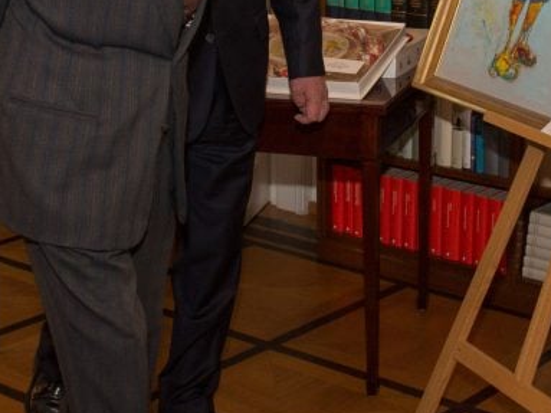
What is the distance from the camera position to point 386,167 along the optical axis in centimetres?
471

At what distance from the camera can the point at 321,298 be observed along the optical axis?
4.43 m

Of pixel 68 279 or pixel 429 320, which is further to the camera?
pixel 429 320

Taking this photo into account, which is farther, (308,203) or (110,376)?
(308,203)

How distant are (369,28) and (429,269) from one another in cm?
94

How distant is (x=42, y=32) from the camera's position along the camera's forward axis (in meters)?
2.40

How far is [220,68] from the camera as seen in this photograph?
122 inches

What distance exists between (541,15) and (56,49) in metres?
1.16

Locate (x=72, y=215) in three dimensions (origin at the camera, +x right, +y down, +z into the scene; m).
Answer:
(-0.33, 0.01, 2.39)

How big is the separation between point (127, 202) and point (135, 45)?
0.84 feet

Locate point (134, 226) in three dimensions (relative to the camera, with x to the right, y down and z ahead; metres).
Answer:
(-0.23, 0.03, 2.45)

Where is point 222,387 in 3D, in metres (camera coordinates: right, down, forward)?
(-0.13, 0.46, 3.79)

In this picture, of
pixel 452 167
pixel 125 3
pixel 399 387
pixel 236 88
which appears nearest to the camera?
pixel 125 3

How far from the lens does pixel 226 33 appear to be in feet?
10.1

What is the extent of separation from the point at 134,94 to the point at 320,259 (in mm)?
2410

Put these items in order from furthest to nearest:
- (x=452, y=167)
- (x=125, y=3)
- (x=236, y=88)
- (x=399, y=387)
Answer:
(x=452, y=167) > (x=399, y=387) > (x=236, y=88) > (x=125, y=3)

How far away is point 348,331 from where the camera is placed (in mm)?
4174

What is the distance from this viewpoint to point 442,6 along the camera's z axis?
132 inches

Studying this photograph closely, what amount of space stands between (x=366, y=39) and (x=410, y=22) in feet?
2.68

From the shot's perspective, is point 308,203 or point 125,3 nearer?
point 125,3

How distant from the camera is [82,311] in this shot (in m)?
2.45

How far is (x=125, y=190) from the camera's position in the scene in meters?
2.42

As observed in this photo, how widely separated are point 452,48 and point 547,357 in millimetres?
1056
